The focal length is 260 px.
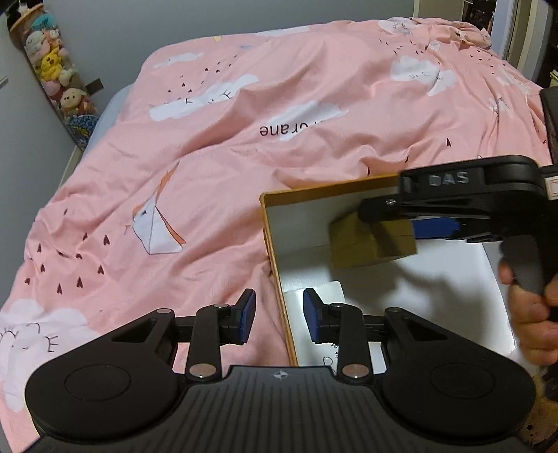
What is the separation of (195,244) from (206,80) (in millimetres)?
484

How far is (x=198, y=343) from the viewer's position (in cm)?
7.6

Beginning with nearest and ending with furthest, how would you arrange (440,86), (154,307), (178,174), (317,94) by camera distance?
(154,307)
(178,174)
(317,94)
(440,86)

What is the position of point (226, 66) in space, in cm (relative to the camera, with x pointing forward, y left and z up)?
(52.5, 12.7, 40.1)

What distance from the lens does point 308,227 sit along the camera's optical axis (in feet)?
0.805

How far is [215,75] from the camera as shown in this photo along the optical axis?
534 millimetres

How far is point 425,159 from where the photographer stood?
0.359m

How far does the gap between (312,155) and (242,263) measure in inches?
7.35

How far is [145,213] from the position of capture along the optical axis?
0.291m

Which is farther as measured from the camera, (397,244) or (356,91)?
(356,91)

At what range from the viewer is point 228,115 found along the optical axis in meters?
0.380

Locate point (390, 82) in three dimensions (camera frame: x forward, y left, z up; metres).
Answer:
(0.429, -0.224, 0.306)

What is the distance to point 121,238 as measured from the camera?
0.300m

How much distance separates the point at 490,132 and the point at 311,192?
17.89 inches

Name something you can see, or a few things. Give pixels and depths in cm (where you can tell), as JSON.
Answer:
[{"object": "carton", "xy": [270, 230]}, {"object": "bedspread", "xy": [243, 139], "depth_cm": 38.7}, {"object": "white box", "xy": [328, 290], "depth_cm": 24.5}]

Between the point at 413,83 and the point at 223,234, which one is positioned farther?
the point at 413,83

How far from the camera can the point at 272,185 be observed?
11.52 inches

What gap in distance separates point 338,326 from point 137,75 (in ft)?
6.436
